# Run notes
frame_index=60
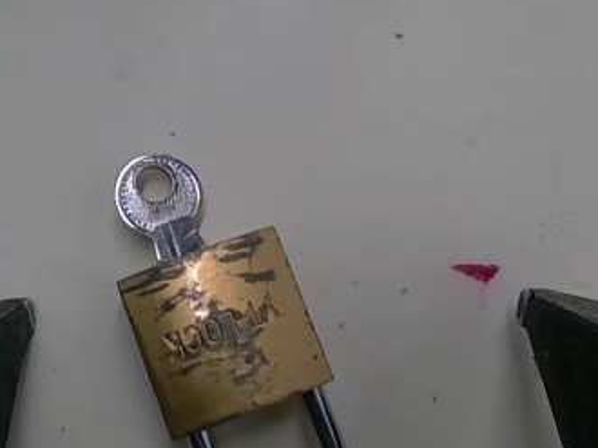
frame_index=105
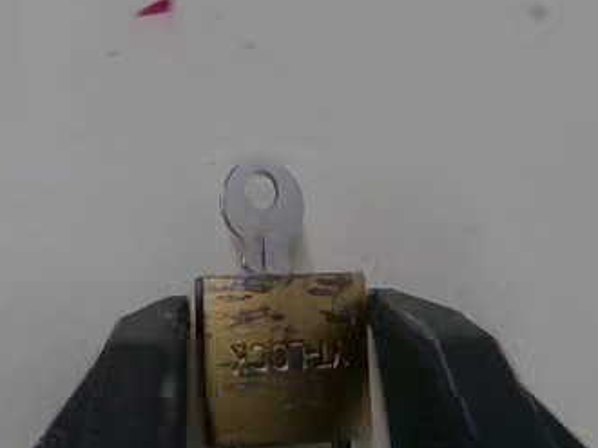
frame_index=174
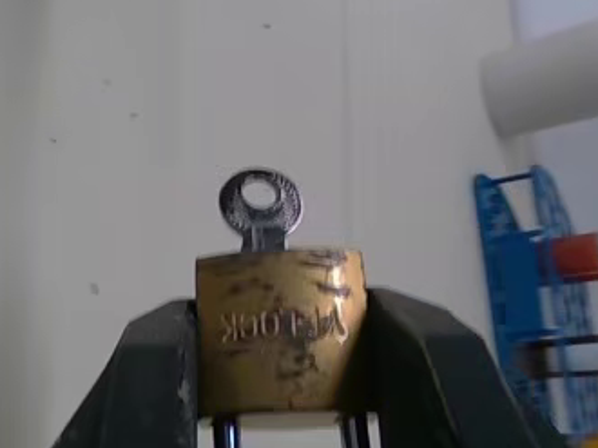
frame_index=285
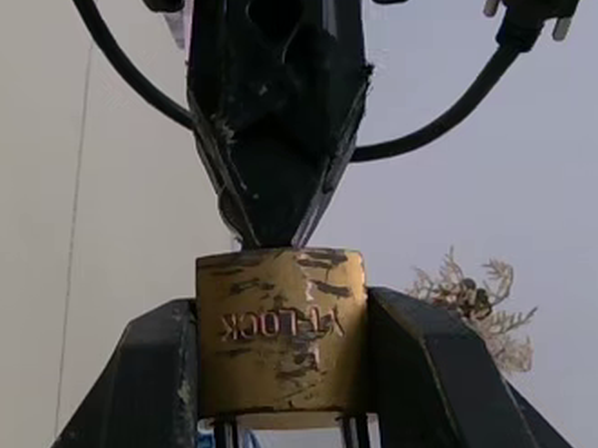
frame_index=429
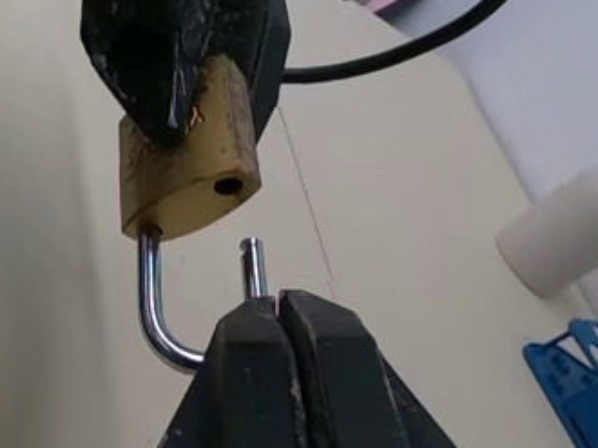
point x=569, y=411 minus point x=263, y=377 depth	0.479 m.
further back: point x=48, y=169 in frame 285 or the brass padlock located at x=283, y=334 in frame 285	Point x=48, y=169 in frame 285.
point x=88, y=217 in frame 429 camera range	0.326 m.
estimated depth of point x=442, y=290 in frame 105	0.122 m.
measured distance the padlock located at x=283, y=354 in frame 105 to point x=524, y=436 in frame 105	0.035 m.
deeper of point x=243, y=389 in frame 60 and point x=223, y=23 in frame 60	Point x=223, y=23 in frame 60.
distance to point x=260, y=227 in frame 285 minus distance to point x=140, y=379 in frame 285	0.033 m.
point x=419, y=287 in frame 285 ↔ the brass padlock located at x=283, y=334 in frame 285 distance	0.762 m.
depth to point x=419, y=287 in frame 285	0.843 m.
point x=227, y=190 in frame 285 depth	0.109 m.
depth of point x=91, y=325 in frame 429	0.288 m.
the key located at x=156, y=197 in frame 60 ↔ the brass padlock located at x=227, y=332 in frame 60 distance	0.026 m.
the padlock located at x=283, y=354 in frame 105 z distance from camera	0.095 m.
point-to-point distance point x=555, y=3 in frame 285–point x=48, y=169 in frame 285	0.316 m.
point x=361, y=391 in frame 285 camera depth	0.093 m.
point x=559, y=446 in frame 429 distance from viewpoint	0.530 m.
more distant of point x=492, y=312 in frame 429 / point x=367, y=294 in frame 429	Point x=492, y=312 in frame 429.
